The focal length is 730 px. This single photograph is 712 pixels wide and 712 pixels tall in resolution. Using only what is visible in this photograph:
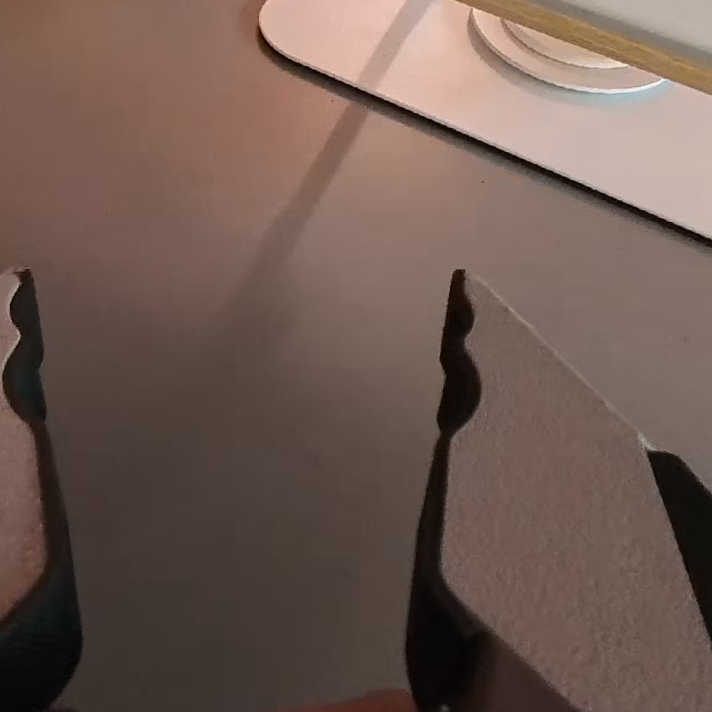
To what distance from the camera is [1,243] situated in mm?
211

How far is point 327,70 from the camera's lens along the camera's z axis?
0.918 feet

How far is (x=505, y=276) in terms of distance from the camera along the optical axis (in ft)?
0.792

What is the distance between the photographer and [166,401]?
193 mm

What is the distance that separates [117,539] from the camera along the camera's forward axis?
0.560 ft
